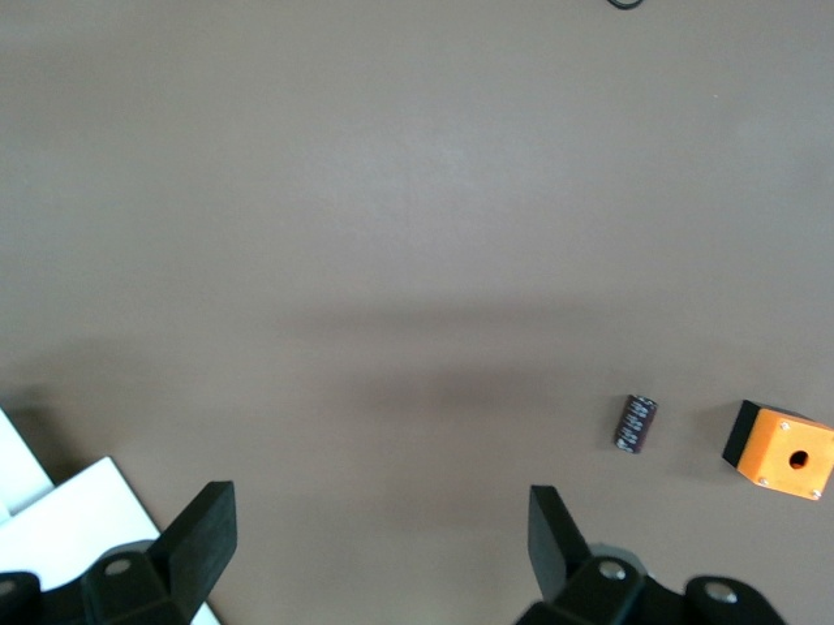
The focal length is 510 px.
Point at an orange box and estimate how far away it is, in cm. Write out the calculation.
Position in the image: (782, 451)
Endpoints: (769, 489), (791, 414)
Span in pixels = √((791 - 769)² + (489 - 414)²) = 78 px
Actual span ≈ 8.4 cm
Depth = focal length · actual span / span in pixels = 510 · 8.4 / 78 = 54.9 cm
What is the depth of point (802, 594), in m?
0.62
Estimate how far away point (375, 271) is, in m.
0.57
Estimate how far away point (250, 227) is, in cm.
56.8
